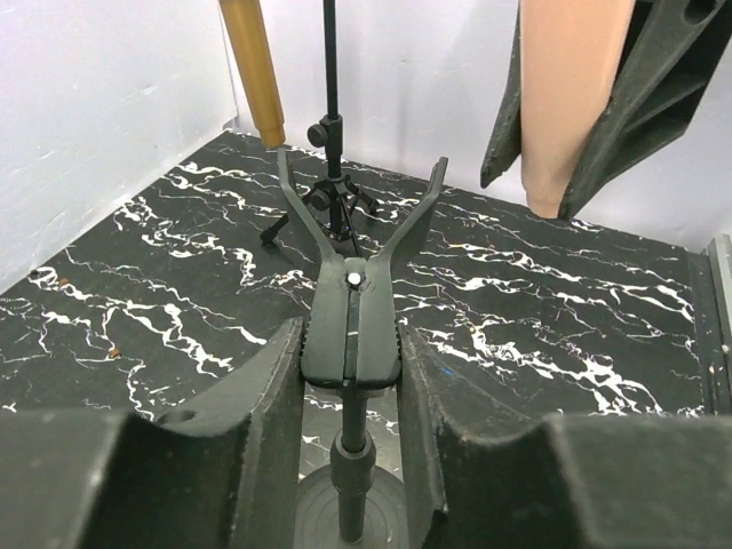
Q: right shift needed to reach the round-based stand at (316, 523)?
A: no
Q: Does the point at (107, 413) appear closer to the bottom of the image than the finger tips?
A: yes
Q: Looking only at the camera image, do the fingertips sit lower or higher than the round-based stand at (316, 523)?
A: higher
